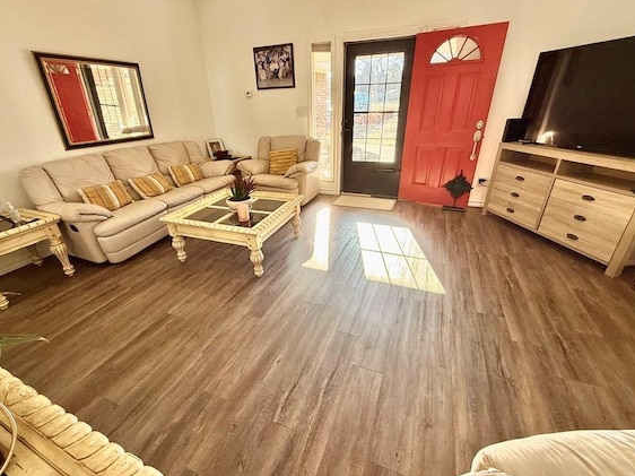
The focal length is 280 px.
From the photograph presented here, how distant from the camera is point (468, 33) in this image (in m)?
3.13

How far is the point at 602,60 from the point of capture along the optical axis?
2359mm

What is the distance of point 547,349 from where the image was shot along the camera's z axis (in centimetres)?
165

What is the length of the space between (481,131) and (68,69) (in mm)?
4378

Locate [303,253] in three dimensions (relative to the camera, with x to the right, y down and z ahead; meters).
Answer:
(-0.14, 0.16, 2.69)

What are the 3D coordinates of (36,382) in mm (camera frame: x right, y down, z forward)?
(-1481, 764, 1414)

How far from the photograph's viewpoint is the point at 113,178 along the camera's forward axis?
2950 millimetres

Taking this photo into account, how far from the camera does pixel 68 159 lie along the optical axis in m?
2.65

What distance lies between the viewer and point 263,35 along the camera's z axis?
3954 mm

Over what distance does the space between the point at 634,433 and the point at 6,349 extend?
9.50ft

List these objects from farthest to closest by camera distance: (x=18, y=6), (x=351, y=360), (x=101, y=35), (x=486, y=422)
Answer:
1. (x=101, y=35)
2. (x=18, y=6)
3. (x=351, y=360)
4. (x=486, y=422)

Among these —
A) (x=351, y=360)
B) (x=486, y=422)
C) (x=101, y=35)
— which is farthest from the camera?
(x=101, y=35)

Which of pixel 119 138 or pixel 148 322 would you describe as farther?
pixel 119 138

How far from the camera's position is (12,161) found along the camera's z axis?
94.2 inches

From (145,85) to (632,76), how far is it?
4.70 metres

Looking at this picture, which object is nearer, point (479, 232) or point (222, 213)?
point (222, 213)

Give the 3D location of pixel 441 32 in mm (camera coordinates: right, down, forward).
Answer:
(1359, -2271, 3211)

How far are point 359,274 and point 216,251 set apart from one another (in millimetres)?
1433

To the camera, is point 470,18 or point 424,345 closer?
point 424,345

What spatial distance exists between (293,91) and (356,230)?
2.36 meters

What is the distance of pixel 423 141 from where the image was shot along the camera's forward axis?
3675mm

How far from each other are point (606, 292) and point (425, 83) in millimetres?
2722

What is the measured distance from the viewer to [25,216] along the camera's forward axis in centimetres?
225
